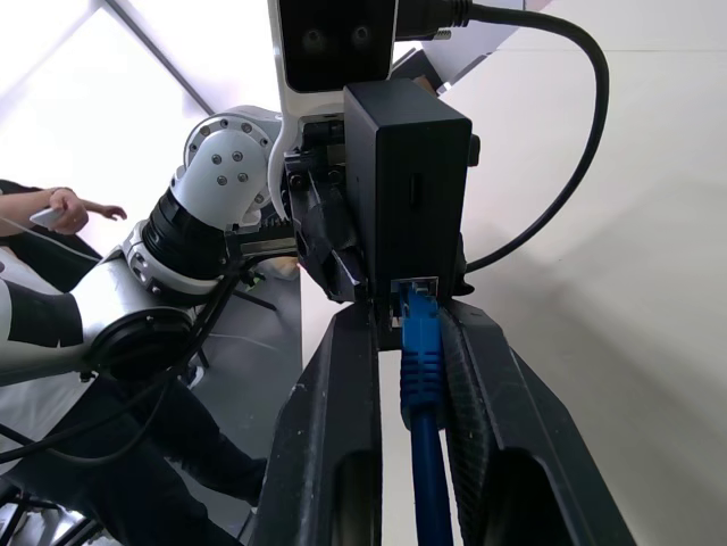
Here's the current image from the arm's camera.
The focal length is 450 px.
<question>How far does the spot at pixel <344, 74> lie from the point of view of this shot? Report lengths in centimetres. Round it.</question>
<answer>Roughly 15 centimetres</answer>
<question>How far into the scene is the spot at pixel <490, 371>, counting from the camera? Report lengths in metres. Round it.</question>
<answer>Roughly 0.07 metres</answer>
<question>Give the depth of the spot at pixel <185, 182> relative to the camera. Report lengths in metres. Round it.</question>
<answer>Roughly 0.25 metres</answer>
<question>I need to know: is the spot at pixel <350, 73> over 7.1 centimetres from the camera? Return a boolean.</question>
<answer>True</answer>
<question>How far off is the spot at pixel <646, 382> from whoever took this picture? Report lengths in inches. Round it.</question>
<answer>Roughly 8 inches</answer>
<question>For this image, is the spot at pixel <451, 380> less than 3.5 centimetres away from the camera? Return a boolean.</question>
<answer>False</answer>
